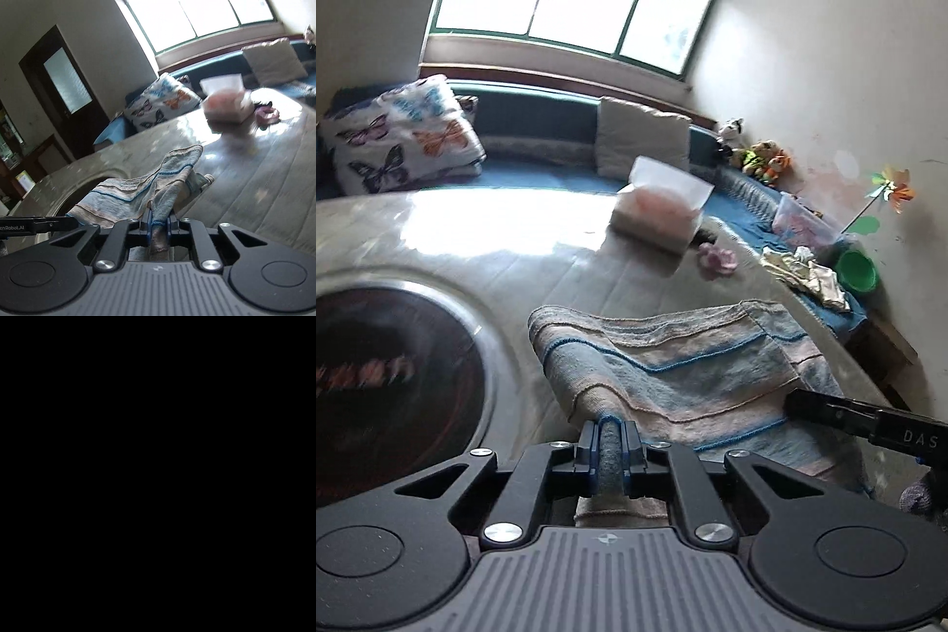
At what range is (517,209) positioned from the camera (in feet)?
1.638

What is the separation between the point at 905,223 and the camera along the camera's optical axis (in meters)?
1.411

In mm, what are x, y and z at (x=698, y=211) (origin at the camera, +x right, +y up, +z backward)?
(101, 158, -531)

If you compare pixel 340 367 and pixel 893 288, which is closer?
pixel 340 367

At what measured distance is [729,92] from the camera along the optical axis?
224.9 cm

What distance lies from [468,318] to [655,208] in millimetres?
314

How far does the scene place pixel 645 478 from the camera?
0.317ft

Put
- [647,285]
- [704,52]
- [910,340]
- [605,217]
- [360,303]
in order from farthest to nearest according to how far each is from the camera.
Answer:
[704,52]
[910,340]
[605,217]
[647,285]
[360,303]

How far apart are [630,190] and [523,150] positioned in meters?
1.415

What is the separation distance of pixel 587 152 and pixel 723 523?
201.3 cm

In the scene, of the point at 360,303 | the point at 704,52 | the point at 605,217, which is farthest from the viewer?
the point at 704,52

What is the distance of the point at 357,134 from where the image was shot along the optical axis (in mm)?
945

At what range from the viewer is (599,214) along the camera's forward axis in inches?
22.40

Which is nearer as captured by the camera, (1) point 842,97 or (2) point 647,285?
(2) point 647,285

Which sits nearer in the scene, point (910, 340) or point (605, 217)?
point (605, 217)

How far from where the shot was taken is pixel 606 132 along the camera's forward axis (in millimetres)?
1761

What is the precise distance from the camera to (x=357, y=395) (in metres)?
0.209

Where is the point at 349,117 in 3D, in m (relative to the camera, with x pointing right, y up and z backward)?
(-1.084, 0.819, -0.933)

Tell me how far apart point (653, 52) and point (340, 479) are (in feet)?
10.318

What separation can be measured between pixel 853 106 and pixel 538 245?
2.089 m

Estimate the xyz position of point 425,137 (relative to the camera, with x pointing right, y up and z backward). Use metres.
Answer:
(-0.784, 0.716, -1.117)

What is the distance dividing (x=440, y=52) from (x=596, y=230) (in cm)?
215.2

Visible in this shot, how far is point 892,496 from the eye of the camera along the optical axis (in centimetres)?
29.6
